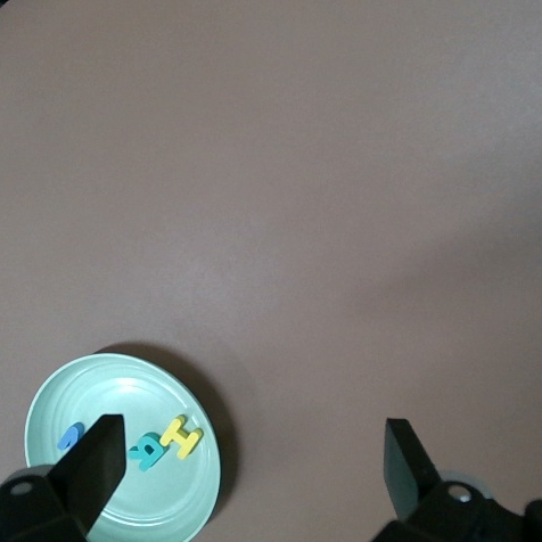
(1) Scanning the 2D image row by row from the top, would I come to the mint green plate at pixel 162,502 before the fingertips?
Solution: no
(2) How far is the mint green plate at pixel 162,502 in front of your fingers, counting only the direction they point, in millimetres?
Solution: 243
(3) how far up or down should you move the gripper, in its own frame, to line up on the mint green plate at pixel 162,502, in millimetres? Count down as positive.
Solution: 181
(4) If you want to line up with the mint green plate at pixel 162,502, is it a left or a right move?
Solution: left
